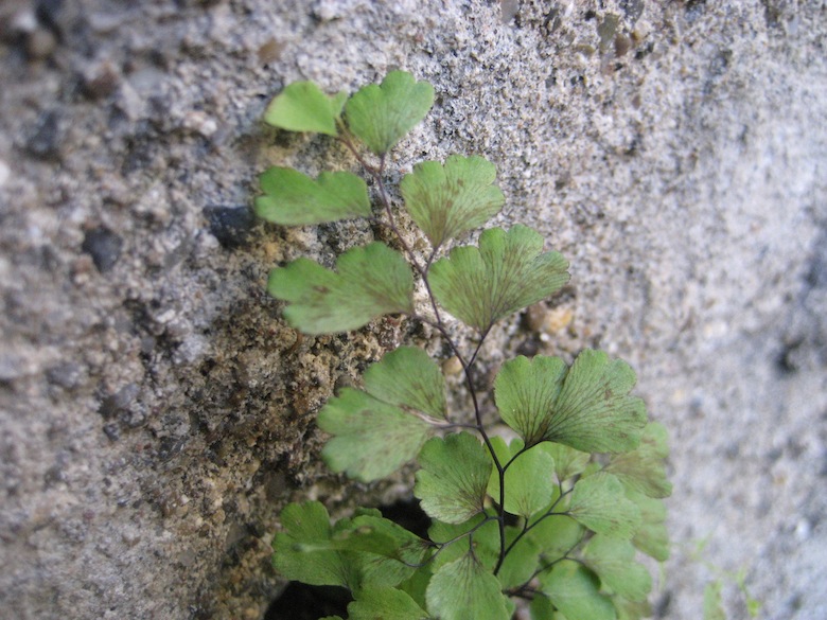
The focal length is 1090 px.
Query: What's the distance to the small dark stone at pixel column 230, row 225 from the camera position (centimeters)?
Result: ~10.4 centimetres.
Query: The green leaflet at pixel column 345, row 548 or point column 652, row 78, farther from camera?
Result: Point column 652, row 78.
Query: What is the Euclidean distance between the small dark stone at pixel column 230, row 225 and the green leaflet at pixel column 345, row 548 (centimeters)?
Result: ~3.3 centimetres.
